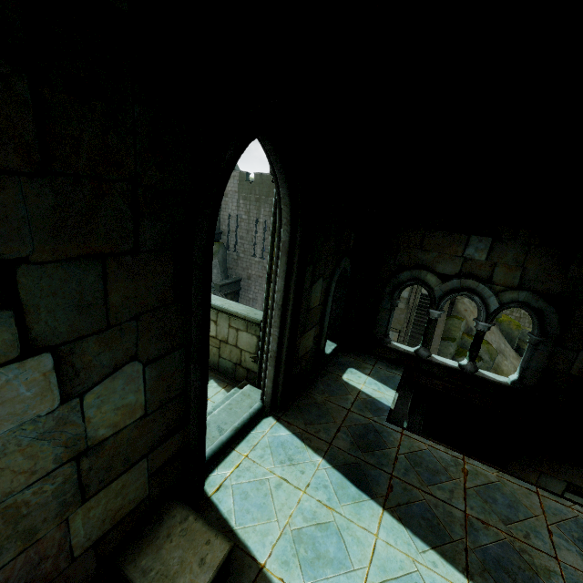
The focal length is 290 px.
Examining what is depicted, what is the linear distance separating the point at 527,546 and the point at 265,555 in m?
3.12

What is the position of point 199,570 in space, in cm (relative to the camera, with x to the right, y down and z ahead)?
(-79, 242, 253)

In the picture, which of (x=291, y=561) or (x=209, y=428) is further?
(x=209, y=428)

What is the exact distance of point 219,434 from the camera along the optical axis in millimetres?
4363

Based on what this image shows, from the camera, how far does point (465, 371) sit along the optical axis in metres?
6.47

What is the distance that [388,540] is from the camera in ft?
11.0

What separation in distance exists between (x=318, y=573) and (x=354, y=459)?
5.16 feet

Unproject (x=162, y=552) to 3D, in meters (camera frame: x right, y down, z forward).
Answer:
(-1.16, 2.35, 2.63)

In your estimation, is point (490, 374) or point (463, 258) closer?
point (463, 258)

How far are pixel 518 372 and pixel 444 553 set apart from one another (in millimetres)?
4334

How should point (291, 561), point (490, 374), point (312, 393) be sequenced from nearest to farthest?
point (291, 561) → point (312, 393) → point (490, 374)

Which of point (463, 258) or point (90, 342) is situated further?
point (463, 258)

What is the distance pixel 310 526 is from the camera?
339cm

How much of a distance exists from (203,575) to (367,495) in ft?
7.28

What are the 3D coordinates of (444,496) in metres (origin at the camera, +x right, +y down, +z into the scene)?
(2.06, 2.78, 3.94)

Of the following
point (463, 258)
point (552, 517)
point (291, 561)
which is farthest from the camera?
point (463, 258)

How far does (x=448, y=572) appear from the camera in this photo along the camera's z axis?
10.2ft

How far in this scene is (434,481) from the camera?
415 cm

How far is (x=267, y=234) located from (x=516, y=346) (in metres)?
25.0

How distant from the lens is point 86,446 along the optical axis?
206 cm

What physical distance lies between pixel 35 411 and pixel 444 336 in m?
25.7

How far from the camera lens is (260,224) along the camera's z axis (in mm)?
26391

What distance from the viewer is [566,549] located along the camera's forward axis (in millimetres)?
3477
